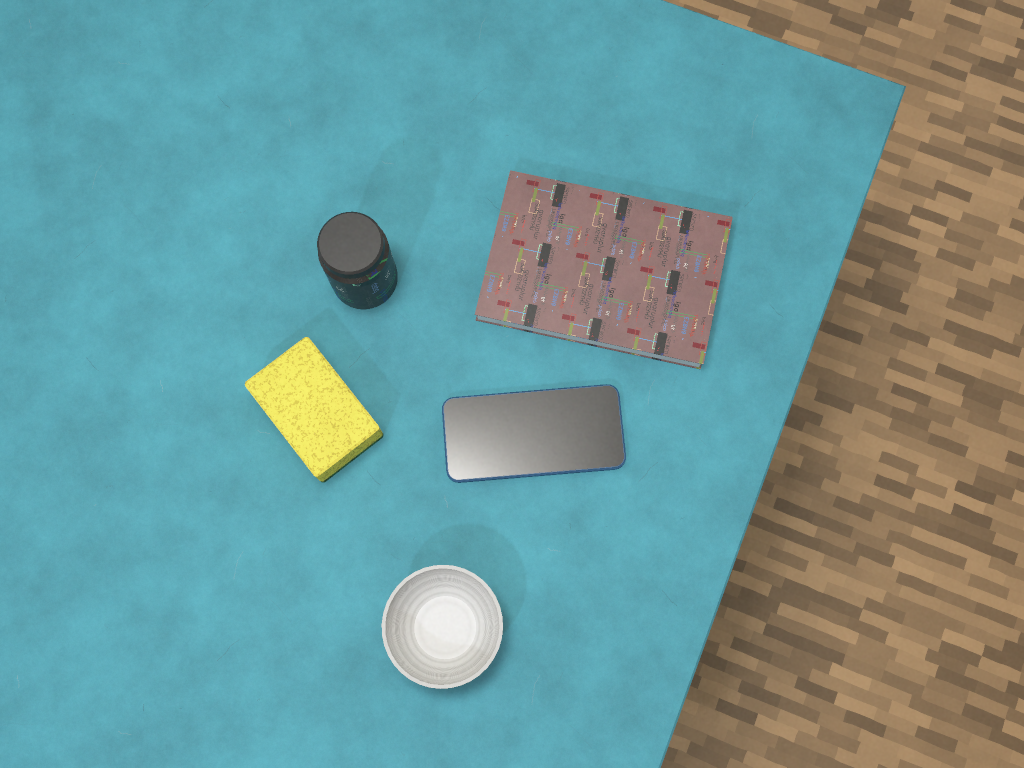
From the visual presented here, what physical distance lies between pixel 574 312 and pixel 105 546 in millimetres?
464

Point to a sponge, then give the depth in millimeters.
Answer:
(314, 409), 1030 millimeters

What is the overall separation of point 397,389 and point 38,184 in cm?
39.9

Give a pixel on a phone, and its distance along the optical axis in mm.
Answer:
[533,433], 1053 mm

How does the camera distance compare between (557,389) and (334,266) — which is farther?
(557,389)

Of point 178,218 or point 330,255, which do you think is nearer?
point 330,255

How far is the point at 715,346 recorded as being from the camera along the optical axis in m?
1.079

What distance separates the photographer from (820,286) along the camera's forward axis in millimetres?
1091

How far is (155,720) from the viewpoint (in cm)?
100.7

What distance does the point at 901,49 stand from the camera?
2039 millimetres

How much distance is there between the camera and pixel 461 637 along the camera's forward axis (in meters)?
1.017

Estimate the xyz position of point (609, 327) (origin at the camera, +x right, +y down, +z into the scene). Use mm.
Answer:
(88, -51, 1064)

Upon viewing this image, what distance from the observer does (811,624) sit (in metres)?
1.816

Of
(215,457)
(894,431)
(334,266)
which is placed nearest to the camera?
(334,266)

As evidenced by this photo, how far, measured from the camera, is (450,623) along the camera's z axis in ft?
3.345

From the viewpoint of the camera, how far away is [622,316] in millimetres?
1066

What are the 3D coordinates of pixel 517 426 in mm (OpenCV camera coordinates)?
(5, 38, 1055)

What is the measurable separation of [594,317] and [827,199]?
9.95 inches

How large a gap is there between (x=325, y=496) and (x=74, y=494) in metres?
0.224
